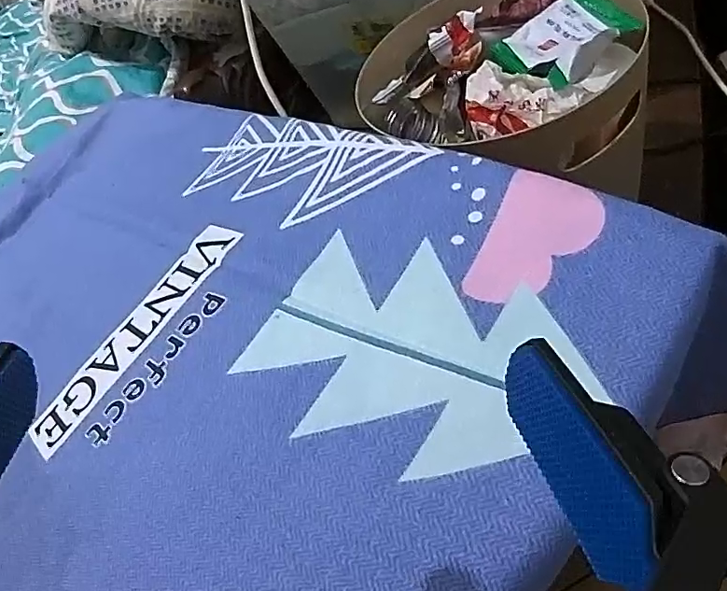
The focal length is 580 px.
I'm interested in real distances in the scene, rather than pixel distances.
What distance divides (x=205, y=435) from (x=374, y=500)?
8.8 cm

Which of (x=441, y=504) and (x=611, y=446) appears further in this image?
(x=441, y=504)

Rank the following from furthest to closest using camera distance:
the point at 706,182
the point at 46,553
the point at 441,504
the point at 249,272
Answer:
the point at 706,182 > the point at 249,272 > the point at 46,553 > the point at 441,504

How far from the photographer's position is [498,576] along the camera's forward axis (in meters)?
0.160

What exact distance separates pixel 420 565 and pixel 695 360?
131 mm

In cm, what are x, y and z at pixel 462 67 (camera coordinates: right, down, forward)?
(6.5, -13.8, 33.4)

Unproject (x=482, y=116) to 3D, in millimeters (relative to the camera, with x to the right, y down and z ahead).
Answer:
(70, -99, 312)

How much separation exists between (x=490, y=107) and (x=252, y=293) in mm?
168

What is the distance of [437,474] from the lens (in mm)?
191

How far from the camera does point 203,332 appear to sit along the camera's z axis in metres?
0.286

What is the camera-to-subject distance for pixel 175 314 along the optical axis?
0.305 meters

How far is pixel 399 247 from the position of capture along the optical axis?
0.862 ft

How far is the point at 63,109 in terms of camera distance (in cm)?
70.7

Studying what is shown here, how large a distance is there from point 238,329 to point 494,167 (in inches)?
5.71

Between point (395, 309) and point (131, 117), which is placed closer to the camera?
point (395, 309)

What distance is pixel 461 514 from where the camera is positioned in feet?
0.585

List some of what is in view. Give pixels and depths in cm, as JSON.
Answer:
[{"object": "round beige bin", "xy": [596, 146], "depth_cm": 31.6}]

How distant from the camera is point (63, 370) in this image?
31.8cm
